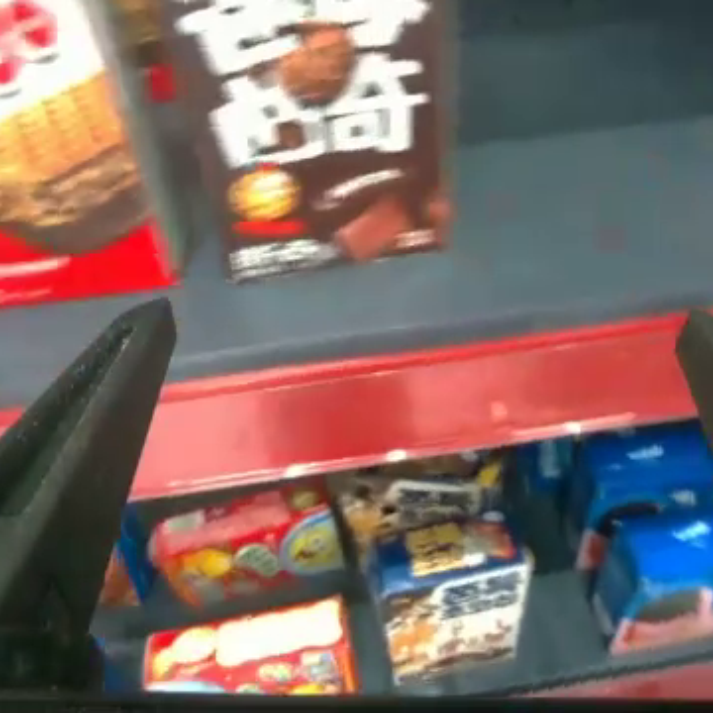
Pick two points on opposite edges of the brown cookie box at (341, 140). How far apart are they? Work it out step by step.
True size ≈ 9.0 cm
Edges: (193, 140), (446, 140)
Apparent size = 446 − 193 = 253 px
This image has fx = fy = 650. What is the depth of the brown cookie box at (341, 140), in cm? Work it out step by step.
Depth = focal length × true size / apparent size = 650 × 9.0 / 253 = 23.1 cm
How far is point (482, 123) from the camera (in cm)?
35.5
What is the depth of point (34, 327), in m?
0.26
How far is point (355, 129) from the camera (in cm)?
22.7
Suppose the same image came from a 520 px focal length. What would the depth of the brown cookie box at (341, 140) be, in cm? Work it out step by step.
Depth = focal length × true size / apparent size = 520 × 9.0 / 253 = 18.5 cm
